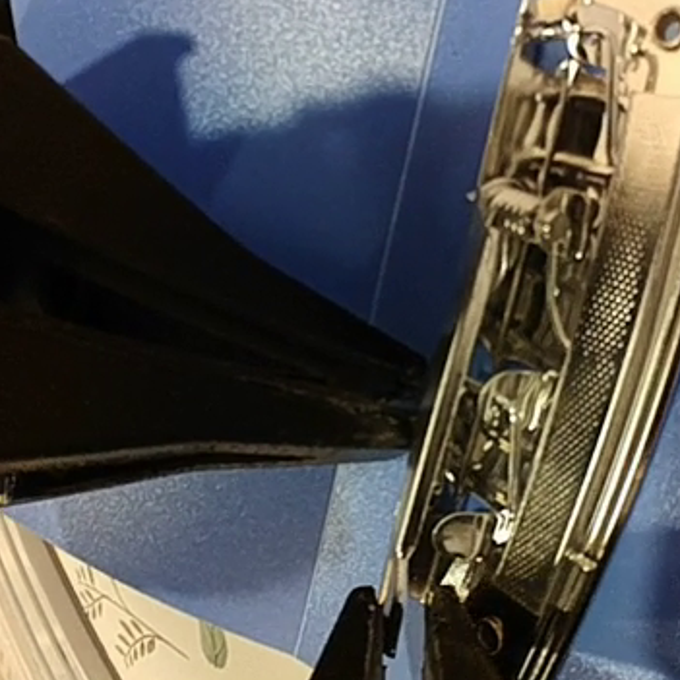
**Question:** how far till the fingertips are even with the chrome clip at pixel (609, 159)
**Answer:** 0.6 inches.

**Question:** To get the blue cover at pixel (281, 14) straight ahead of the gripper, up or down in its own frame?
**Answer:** Up.

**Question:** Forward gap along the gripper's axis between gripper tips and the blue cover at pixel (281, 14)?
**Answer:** 2.5 inches.

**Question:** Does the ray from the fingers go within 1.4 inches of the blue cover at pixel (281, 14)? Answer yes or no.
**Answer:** No.

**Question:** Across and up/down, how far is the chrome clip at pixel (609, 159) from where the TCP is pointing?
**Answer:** Right by 1.0 inches, up by 2.6 inches.

